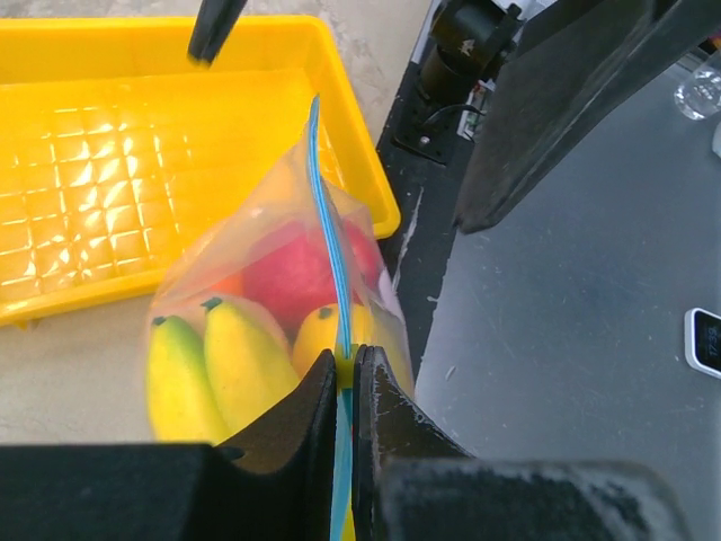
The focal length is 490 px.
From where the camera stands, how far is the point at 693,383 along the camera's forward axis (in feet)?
1.788

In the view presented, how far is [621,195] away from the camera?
611mm

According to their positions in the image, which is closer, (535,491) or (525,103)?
(535,491)

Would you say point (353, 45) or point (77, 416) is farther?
point (353, 45)

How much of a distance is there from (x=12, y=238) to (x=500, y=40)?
1.506ft

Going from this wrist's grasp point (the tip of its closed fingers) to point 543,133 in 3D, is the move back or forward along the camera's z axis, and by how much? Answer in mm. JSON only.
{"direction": "back", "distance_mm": 46}

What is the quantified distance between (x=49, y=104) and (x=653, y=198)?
69.9 centimetres

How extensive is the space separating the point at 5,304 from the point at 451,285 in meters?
0.370

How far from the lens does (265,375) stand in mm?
169

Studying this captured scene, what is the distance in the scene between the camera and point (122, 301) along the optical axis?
40.7 cm

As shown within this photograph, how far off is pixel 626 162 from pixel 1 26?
0.690m

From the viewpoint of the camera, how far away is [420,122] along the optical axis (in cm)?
55.2

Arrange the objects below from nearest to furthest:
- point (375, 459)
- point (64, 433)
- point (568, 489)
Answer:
point (568, 489) → point (375, 459) → point (64, 433)

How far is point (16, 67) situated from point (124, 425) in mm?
318

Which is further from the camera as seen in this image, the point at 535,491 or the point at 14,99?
the point at 14,99

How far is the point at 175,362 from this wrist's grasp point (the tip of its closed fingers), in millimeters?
81

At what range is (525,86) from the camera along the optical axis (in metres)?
0.112

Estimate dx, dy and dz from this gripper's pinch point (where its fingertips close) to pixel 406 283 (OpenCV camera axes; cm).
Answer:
(4.7, -1.3, 33.3)

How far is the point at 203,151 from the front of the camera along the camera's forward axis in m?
0.473

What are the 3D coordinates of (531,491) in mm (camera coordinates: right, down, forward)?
(11, 14, 31)

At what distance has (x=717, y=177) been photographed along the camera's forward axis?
2.241 feet

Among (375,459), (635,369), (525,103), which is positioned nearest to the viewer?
(375,459)

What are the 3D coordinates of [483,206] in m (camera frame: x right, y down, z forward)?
(0.028, -0.015, 0.110)

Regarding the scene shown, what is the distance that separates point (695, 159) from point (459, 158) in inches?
15.69

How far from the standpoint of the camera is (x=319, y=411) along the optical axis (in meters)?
0.093

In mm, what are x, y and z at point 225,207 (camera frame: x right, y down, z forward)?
(-126, -58, 459)

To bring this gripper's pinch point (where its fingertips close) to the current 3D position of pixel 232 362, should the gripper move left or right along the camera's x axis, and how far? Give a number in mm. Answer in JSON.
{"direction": "left", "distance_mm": 44}
